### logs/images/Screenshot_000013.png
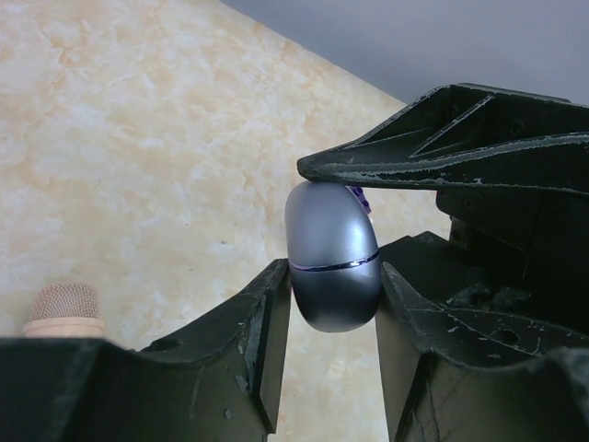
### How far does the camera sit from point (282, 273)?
From where the picture was taken, point (282, 273) is about 12.9 cm away.

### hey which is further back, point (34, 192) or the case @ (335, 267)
When point (34, 192) and the case @ (335, 267) are compared by camera distance, the farther is point (34, 192).

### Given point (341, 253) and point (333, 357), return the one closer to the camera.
Weighing point (341, 253) against point (333, 357) for camera distance, the nearer is point (341, 253).

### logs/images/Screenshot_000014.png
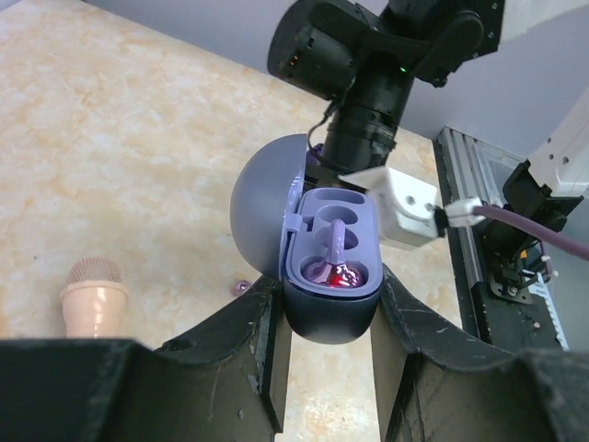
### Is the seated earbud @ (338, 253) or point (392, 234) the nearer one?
Of the seated earbud @ (338, 253) and point (392, 234), the shallower in depth is the seated earbud @ (338, 253).

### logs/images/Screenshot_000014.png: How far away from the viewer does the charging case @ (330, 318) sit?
From where the picture was taken, the charging case @ (330, 318) is about 10.3 cm away.

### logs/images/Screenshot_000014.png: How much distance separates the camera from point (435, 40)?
Seen from the camera, point (435, 40) lies at a depth of 27.5 cm.

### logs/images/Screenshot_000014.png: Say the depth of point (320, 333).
Looking through the camera, point (320, 333) is about 10.8 cm away.

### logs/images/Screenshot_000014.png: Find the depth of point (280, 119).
Looking through the camera, point (280, 119) is about 64.1 cm away.

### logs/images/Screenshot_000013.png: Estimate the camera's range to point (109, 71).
Point (109, 71) appears at a camera distance of 45.9 cm.

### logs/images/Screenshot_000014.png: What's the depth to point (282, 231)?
The estimated depth of point (282, 231) from the camera is 11.4 cm.

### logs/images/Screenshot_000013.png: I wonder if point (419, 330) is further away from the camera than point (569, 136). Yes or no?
no

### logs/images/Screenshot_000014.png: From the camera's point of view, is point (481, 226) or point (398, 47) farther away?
Of the two, point (398, 47) and point (481, 226), the farther is point (481, 226).

